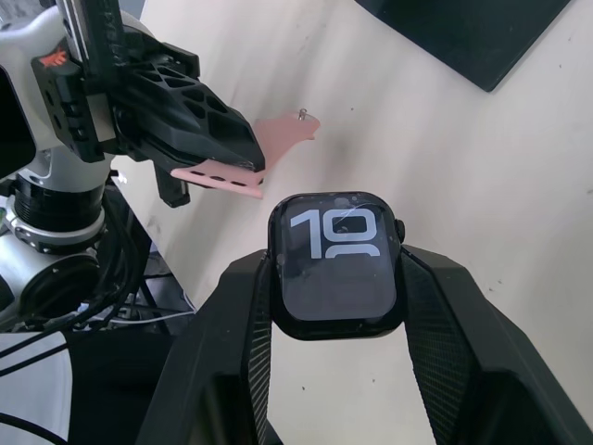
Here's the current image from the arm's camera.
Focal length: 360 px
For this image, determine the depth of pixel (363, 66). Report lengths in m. 0.219 m.
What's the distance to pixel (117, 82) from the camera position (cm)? I'd estimate 14.0 cm.
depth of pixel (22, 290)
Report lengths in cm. Around 27.3 cm.
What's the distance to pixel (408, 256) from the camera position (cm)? Somewhere near 9.0 cm.
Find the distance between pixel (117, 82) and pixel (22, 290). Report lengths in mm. The distance is about 218 mm.
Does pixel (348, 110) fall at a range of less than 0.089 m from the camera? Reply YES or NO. NO
